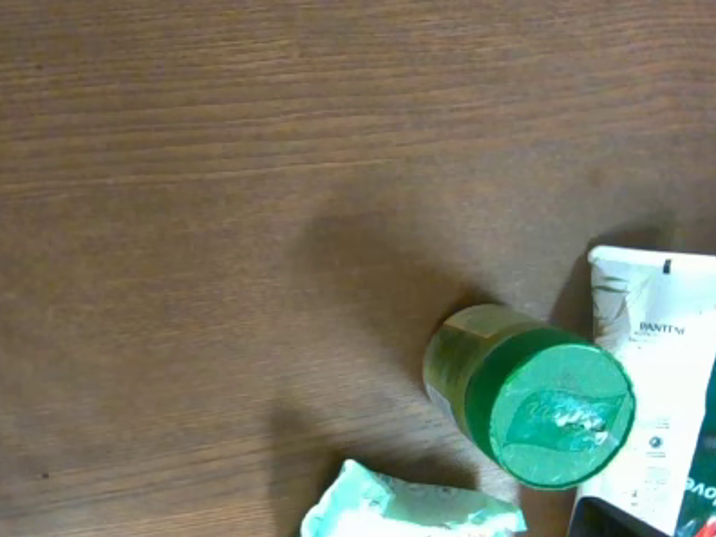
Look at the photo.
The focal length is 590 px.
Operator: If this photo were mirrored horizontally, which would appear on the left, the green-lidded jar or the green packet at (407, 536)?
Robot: the green-lidded jar
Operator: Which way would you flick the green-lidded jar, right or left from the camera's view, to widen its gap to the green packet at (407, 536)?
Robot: right
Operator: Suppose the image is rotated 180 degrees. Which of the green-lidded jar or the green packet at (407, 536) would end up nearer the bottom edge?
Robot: the green-lidded jar
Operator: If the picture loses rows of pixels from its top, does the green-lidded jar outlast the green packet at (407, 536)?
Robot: no
